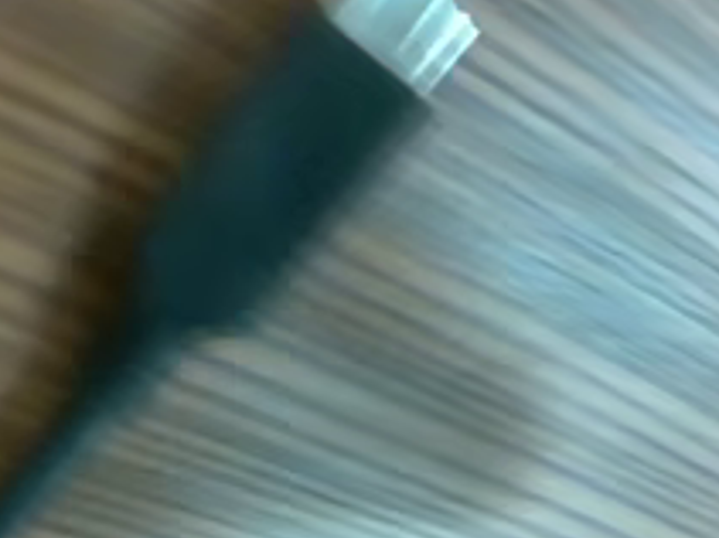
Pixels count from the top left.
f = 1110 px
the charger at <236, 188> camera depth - 0.09 m
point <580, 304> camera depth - 0.10 m
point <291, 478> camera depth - 0.10 m
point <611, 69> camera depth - 0.09 m
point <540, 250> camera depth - 0.10 m
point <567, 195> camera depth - 0.10 m
